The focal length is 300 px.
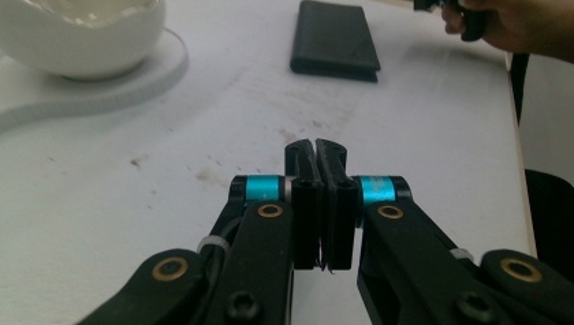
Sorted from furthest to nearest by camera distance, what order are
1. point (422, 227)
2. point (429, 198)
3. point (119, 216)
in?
point (429, 198)
point (119, 216)
point (422, 227)

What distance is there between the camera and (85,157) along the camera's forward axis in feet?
0.689

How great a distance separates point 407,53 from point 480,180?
0.212 metres

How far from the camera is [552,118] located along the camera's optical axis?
4.747 feet

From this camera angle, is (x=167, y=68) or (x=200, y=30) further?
(x=200, y=30)

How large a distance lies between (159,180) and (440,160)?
213 mm

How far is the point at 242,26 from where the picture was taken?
39.3 centimetres

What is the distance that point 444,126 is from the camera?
0.886 feet

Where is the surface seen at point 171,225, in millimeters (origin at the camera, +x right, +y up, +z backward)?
(-69, -38, -177)

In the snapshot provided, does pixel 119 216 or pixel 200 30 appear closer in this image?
pixel 119 216

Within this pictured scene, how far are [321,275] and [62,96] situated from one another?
24.2 cm

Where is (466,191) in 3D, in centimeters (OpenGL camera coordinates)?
(13.1, -2.1, -21.5)

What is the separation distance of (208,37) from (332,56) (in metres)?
0.159

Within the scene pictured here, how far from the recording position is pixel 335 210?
0.271 ft

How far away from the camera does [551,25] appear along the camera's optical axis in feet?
1.025

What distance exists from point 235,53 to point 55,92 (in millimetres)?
175

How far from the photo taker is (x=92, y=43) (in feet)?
0.702

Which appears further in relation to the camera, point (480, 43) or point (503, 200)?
point (480, 43)

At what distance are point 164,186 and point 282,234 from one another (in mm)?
154

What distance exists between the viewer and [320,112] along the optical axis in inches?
10.61

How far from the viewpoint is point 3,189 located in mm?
187

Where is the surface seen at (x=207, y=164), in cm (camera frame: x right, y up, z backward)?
(-5.8, -0.1, -21.4)

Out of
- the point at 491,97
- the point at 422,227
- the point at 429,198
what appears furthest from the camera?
the point at 491,97
